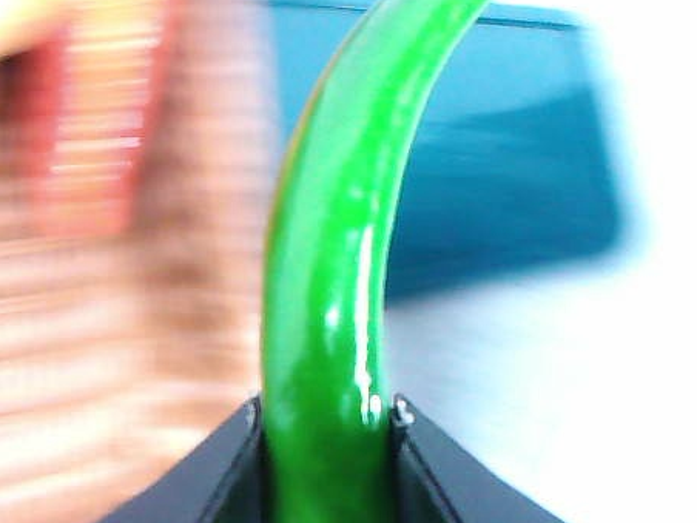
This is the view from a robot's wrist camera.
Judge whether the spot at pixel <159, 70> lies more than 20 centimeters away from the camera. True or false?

True

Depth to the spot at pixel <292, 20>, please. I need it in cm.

33.9

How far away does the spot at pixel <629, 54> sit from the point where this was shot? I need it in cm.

46.4

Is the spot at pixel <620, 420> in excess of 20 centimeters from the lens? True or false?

True

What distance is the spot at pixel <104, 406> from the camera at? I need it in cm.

26.2

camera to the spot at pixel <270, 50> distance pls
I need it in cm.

33.1

